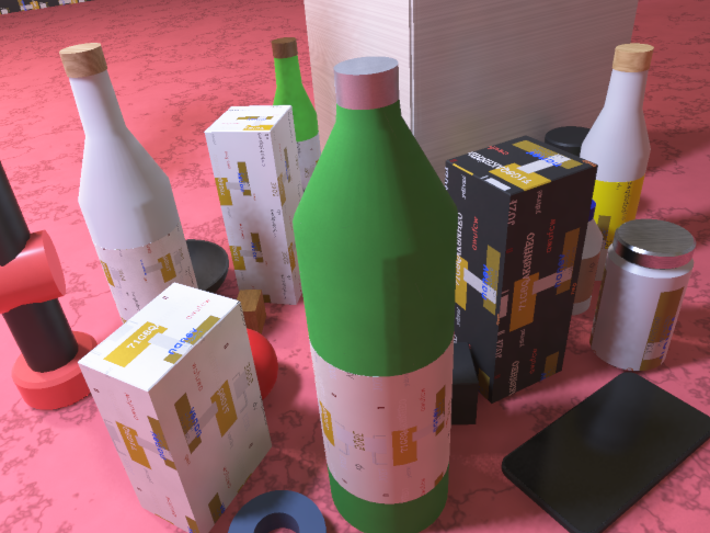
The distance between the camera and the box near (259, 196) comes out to fifty-six centimetres.
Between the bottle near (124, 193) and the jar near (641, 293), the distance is forty-one centimetres.
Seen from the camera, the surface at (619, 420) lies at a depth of forty-seven centimetres.
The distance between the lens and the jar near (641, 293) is forty-eight centimetres.
